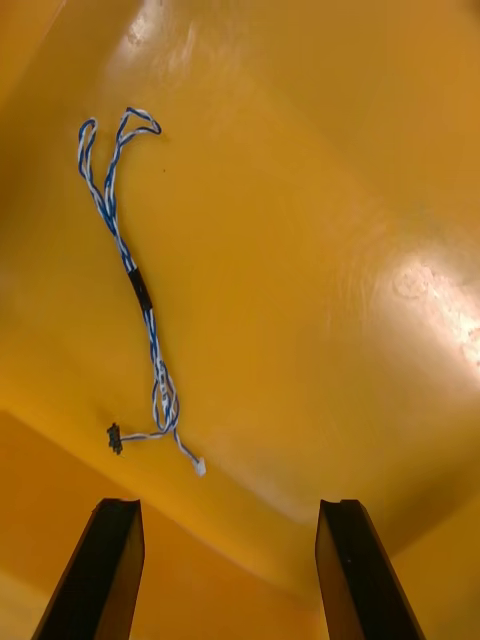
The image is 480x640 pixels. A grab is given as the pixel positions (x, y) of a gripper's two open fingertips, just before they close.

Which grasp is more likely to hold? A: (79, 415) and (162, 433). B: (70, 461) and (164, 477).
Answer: A

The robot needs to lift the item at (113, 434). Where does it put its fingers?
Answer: [[111, 450], [128, 409]]

